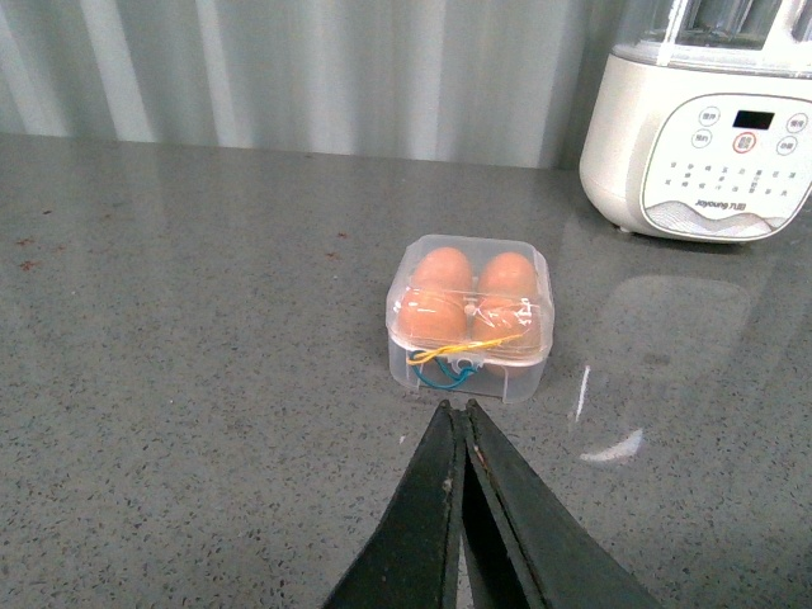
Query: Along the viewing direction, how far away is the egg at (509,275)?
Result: 0.322 meters
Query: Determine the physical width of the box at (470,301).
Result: 0.095 meters
